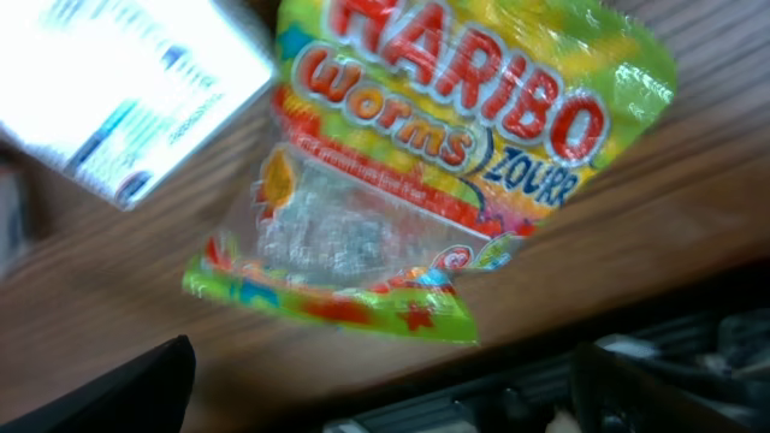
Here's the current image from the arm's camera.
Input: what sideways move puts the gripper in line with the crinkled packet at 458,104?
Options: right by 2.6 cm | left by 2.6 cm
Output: right by 2.6 cm
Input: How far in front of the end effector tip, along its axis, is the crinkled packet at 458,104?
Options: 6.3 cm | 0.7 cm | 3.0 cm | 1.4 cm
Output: 6.3 cm
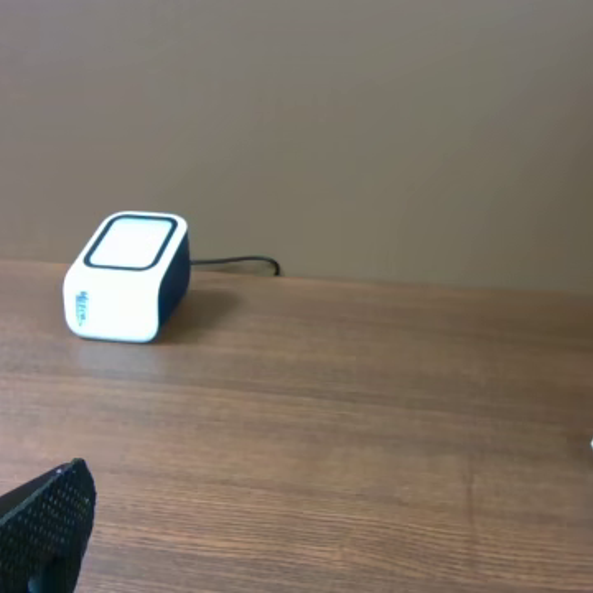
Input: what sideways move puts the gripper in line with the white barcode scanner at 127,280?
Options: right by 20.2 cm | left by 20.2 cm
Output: left by 20.2 cm
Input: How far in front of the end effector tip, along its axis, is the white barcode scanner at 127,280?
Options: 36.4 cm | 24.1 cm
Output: 36.4 cm
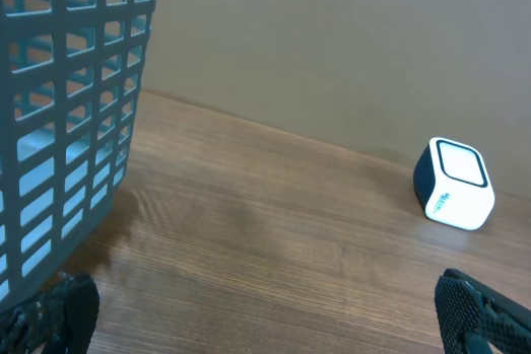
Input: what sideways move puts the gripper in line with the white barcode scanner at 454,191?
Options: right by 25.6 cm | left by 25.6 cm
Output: right by 25.6 cm
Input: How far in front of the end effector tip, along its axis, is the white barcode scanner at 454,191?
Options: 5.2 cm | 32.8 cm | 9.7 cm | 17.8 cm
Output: 32.8 cm
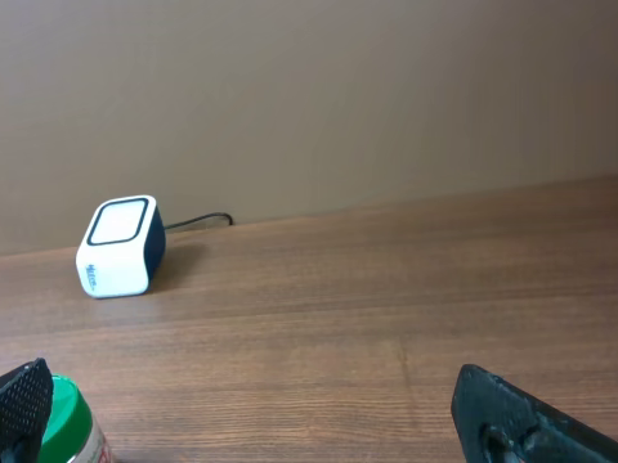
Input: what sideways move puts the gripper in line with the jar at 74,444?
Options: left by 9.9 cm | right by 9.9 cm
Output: left by 9.9 cm
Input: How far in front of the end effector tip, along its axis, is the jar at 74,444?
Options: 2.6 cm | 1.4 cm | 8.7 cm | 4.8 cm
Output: 8.7 cm
